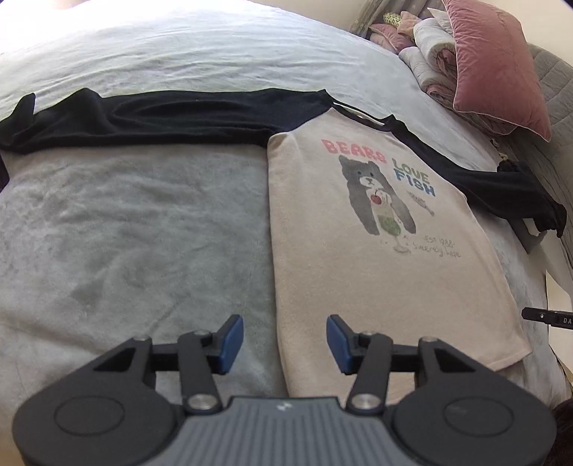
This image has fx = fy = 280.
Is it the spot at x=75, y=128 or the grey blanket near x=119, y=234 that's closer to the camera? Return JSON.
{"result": "grey blanket near x=119, y=234"}

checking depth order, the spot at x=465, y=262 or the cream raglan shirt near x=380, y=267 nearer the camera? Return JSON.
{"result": "cream raglan shirt near x=380, y=267"}

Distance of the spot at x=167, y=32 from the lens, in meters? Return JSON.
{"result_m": 0.492}

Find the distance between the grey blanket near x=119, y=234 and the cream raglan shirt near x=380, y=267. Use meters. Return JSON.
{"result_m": 0.237}

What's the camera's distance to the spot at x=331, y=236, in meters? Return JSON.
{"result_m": 0.265}

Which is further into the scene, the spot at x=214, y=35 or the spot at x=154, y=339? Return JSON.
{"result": "spot at x=214, y=35"}

